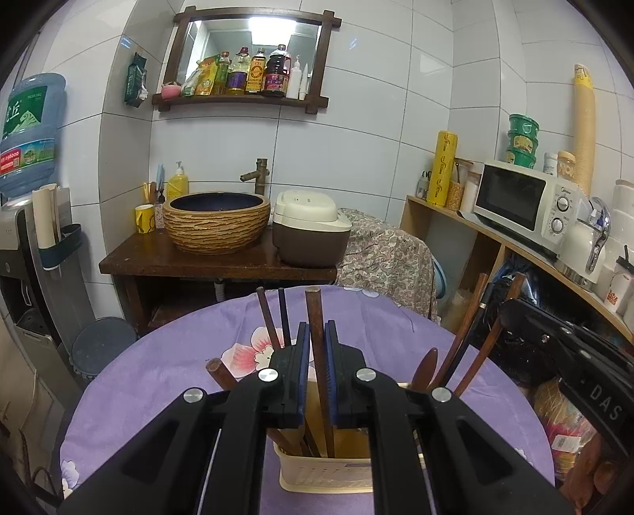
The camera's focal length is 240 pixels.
Camera distance of the purple floral cloth at (167, 376)? Answer in a sentence. If something is missing from the image, reply 'n/a'. I'd estimate 29.1 centimetres.
Looking at this photo, is the brown wooden utensil handle at (317, 337) farther from the camera than the spot at pixel (180, 96)? If something is missing from the image, reply 'n/a'. no
the depth at the spot at pixel (388, 75)? Tell me briefly. Depth: 87.8 centimetres.
